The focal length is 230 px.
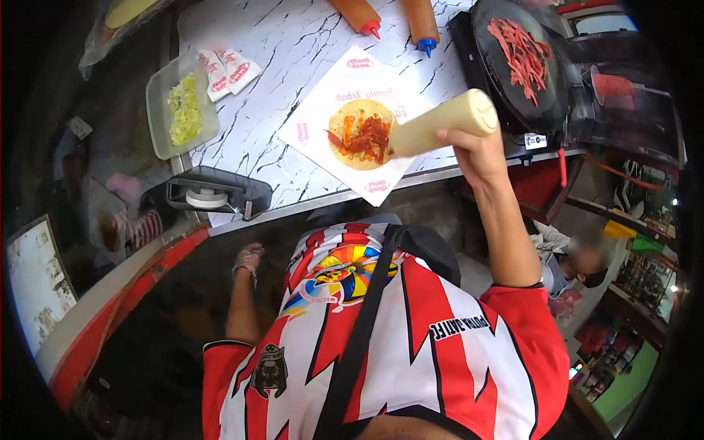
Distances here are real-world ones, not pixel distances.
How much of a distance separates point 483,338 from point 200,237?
0.525 meters

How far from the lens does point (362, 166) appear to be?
43.8 cm

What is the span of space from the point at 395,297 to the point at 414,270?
70mm

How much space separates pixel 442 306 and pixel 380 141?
319mm

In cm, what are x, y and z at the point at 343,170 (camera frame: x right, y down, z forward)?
(-1.3, -10.5, 44.0)

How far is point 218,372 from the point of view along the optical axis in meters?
0.247

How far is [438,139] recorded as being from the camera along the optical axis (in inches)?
10.07

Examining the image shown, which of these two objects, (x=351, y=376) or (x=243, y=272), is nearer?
(x=351, y=376)

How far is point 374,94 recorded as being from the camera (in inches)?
15.61

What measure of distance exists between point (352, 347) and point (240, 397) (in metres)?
0.144

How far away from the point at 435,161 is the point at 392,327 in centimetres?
36.3

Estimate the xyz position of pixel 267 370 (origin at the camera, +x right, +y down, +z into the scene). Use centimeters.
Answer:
(-8.9, 16.1, 19.5)

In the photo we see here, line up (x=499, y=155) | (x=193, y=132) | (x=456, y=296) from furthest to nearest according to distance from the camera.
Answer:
(x=193, y=132) → (x=456, y=296) → (x=499, y=155)

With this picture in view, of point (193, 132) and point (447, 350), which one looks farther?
point (193, 132)

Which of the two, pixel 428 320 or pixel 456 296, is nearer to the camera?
pixel 428 320

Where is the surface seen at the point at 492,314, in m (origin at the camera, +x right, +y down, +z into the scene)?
(0.182, 0.118, 0.229)

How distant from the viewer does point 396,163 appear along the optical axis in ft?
1.458

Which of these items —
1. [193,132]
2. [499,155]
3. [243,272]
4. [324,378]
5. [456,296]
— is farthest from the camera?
[243,272]

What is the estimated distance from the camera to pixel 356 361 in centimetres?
20.3

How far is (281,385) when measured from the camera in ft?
0.585

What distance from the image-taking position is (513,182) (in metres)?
0.766

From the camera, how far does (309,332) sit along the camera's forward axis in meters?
0.244

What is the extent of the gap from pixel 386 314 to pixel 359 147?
307 mm
